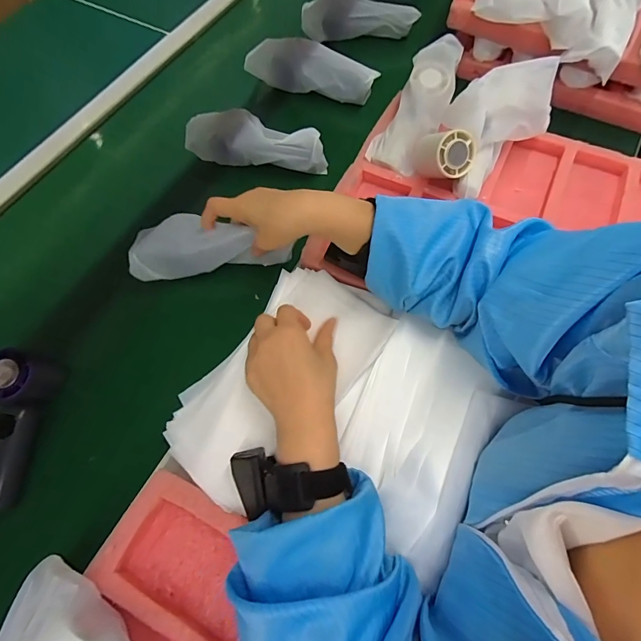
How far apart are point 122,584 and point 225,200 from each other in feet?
1.21

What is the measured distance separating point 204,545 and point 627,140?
2.564 feet

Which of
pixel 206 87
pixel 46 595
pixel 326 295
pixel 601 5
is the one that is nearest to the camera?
pixel 46 595

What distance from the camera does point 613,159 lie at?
514mm

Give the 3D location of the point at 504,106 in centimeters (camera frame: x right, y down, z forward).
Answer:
(21.6, -25.1, 45.1)

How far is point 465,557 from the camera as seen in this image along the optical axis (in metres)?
0.28

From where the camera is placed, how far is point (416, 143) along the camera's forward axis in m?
0.49

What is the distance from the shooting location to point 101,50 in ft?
2.50

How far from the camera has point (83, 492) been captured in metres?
0.38

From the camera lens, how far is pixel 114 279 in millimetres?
503

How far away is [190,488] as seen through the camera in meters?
0.36

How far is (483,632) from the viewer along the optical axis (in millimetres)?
232

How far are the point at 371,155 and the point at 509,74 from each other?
18.0cm

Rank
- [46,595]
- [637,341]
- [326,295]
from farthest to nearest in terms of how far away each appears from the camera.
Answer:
[326,295] → [46,595] → [637,341]

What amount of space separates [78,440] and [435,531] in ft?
1.20

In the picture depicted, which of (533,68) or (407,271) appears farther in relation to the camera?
(533,68)

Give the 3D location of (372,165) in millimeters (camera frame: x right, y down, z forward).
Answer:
(69, -207, 514)

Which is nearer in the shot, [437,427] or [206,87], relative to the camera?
[437,427]

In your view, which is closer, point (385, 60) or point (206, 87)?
point (385, 60)

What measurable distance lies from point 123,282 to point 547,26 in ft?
2.13

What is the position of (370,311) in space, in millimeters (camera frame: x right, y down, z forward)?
(55, -10, 425)

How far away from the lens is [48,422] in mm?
410

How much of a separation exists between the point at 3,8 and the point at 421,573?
2208 mm
